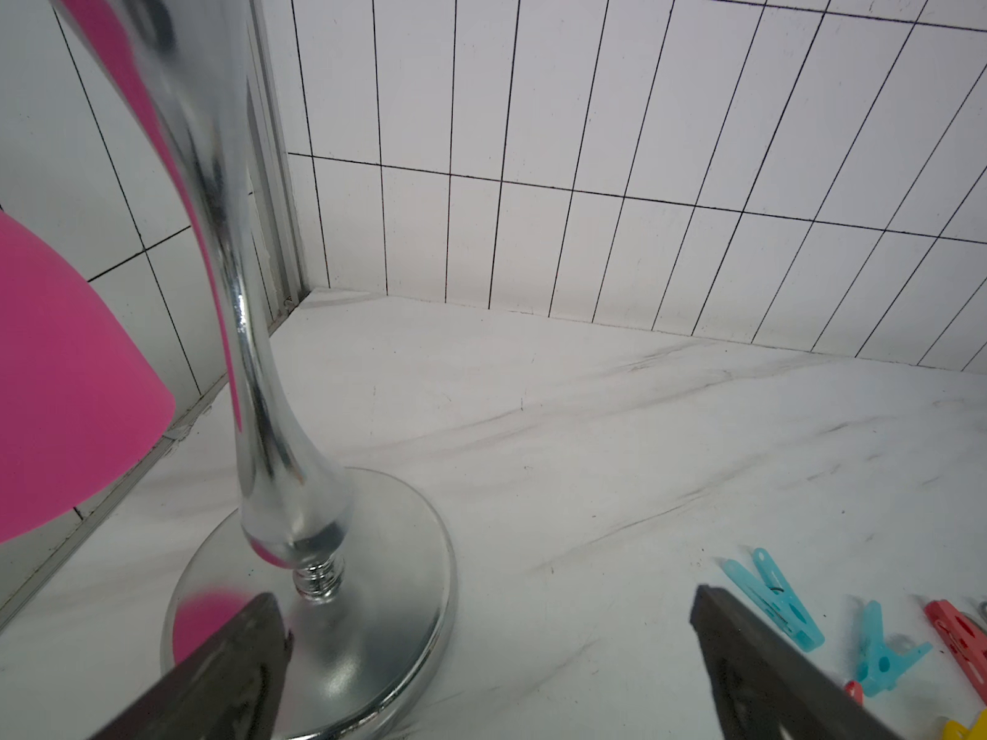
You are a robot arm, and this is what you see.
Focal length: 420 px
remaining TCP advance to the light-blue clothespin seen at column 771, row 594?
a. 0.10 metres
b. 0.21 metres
a
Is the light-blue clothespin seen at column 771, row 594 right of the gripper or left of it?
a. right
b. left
a
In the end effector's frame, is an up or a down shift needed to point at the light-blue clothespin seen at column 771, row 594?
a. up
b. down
b
